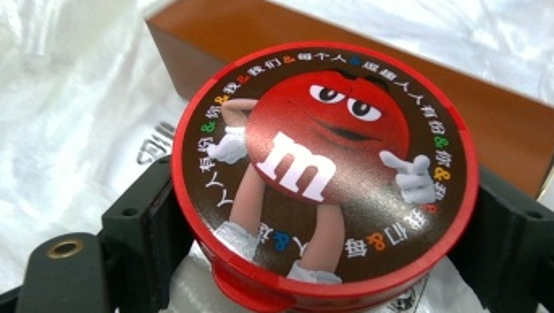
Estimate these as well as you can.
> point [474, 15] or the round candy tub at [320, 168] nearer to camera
The round candy tub at [320, 168]
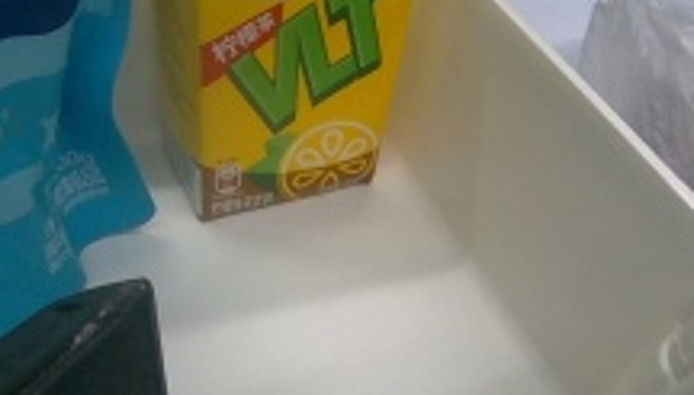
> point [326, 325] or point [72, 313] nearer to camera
Point [72, 313]
